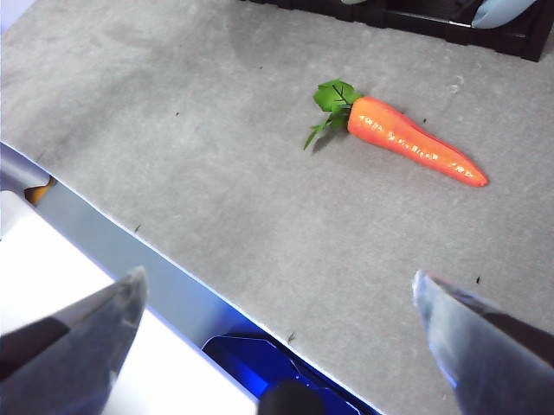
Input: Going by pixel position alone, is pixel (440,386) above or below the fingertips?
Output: In the image, pixel (440,386) is below the fingertips.
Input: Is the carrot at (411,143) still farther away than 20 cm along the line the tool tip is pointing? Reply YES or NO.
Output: YES.
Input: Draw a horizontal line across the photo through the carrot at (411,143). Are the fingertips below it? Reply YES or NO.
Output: YES.
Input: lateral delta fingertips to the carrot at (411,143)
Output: I'd say 119 mm to the right.
